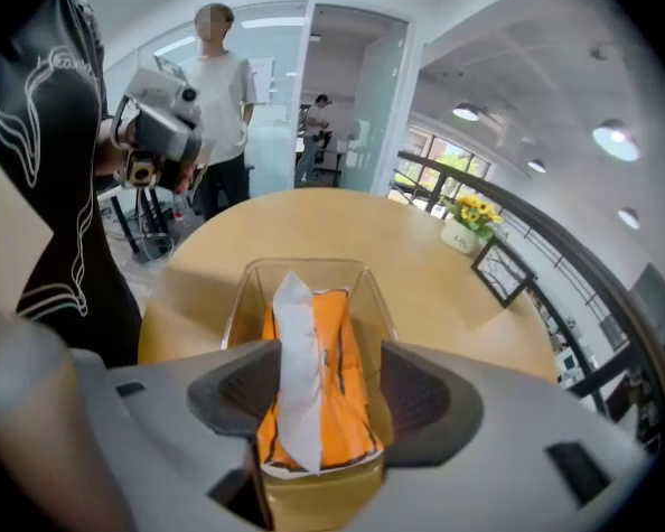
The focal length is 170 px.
Input: Estimate the distance that separates pixel column 410, row 248 and pixel column 473, row 233.
[A] 76.7 cm [B] 31.7 cm [C] 20.3 cm [D] 49.3 cm
Output: C
Input: Judging by depth only, is pixel column 296, row 249 nearer to the viewer than pixel column 410, row 248?
[A] No [B] Yes
Output: B
Input: Range to pixel column 355, row 222?
[A] 25.7 cm [B] 46.0 cm
Output: B
Input: does the camera sit more than 20 cm from pixel column 473, row 233
[A] Yes [B] No
Output: A
Input: How distant is pixel column 355, row 222 from pixel column 296, row 249?
[A] 14.2 cm [B] 20.8 cm [C] 44.4 cm [D] 30.4 cm
Output: B
Input: Which has the larger depth value, pixel column 260, row 146 or pixel column 462, row 277?
[A] pixel column 260, row 146 [B] pixel column 462, row 277
Output: A
Input: Estimate depth: pixel column 267, row 382.
[A] 9.1 cm [B] 5.6 cm [C] 2.2 cm [D] 3.5 cm
Output: A
